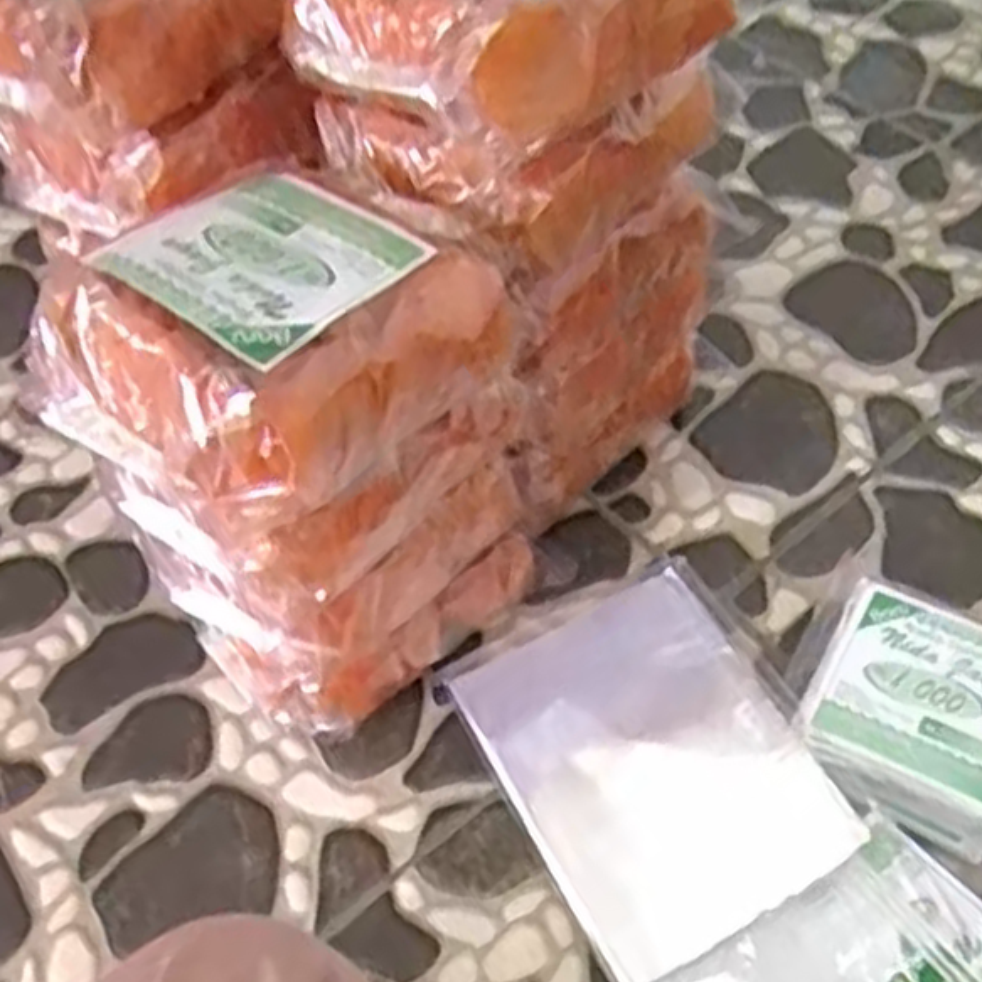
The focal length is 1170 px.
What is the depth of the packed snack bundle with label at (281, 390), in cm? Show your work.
Opposite edges: (29, 339), (515, 339)
Actual span ≈ 18.6 cm
Span in the image = 515 - 29 = 486 px
Distance from the camera = focal length × actual span / span in the image = 1170 × 18.6 / 486 = 44.8 cm
